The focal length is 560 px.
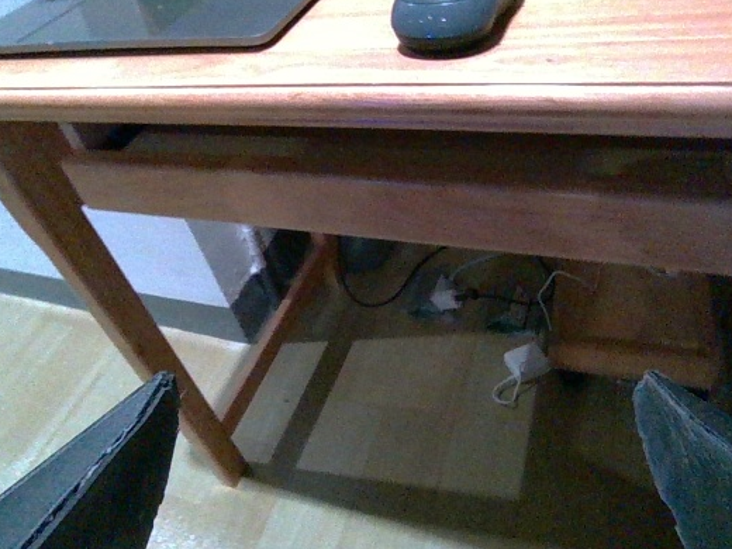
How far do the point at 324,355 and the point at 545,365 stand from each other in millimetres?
410

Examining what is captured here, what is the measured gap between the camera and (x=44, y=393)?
116.4 cm

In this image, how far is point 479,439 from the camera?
91.6cm

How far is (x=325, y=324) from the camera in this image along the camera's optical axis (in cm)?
115.4

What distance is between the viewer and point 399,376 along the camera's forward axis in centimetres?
103.2

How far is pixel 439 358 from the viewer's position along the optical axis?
1042mm

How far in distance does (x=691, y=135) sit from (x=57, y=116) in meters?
0.371

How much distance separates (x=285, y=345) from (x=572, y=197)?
90.7cm

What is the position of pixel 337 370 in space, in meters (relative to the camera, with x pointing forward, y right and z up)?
(1.065, -0.055, -0.183)

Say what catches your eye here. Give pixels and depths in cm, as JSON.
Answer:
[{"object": "drawer", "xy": [441, 206], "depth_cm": 31.4}]

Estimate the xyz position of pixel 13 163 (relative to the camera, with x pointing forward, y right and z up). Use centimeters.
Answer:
(46.3, -29.8, 9.3)

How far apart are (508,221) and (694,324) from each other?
2.374ft

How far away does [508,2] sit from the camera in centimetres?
29.5

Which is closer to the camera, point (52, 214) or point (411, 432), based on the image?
point (52, 214)

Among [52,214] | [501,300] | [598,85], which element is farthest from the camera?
[501,300]

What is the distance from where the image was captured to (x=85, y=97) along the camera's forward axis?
0.339 metres

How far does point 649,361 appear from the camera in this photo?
850 millimetres
